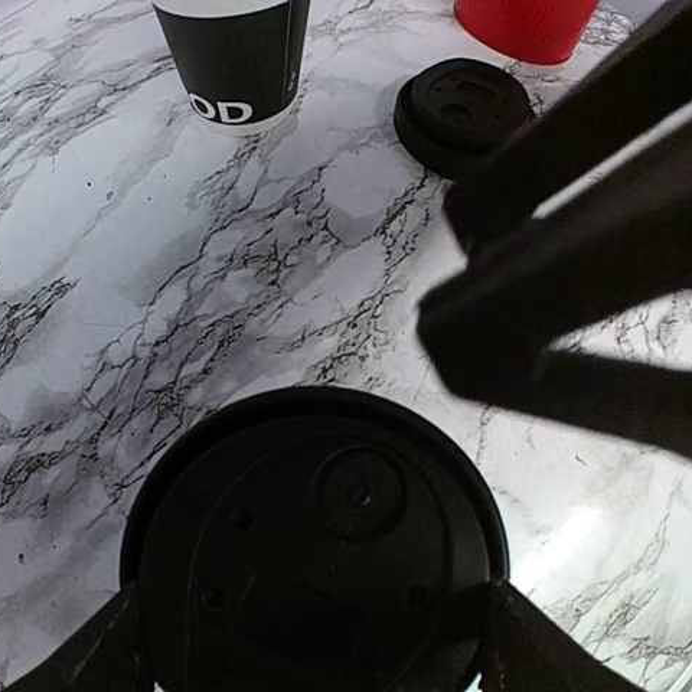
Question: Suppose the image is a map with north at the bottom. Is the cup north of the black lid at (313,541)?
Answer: No.

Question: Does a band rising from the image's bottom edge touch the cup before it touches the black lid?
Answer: No.

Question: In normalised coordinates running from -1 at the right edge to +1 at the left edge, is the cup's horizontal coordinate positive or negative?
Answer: Positive.

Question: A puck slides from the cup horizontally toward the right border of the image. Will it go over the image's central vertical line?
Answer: Yes.

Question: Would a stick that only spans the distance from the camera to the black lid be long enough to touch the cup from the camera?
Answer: No.

